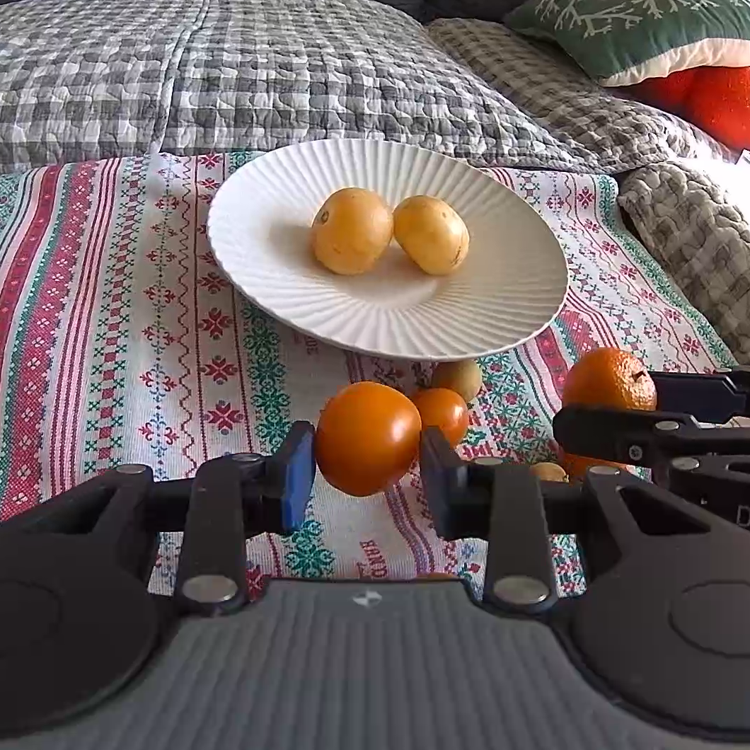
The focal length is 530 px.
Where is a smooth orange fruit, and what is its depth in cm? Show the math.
Location: (368, 431)
Edges: (348, 494), (385, 386)
Size in pixels = √((385 - 348)² + (494 - 386)²) = 114 px
True size ≈ 3.3 cm
Depth = focal length × true size / size in pixels = 530 × 3.3 / 114 = 15.3 cm
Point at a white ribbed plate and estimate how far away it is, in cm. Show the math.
Location: (502, 298)
Edges: (210, 204), (565, 293)
Size in pixels = √((565 - 210)² + (293 - 204)²) = 366 px
True size ≈ 20.7 cm
Depth = focal length × true size / size in pixels = 530 × 20.7 / 366 = 30.0 cm
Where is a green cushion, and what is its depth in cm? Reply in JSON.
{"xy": [627, 26], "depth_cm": 48.9}
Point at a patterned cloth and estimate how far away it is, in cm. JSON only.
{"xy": [18, 336], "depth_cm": 23.4}
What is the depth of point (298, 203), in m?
0.334
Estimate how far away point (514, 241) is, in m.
0.330
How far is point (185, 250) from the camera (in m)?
0.309
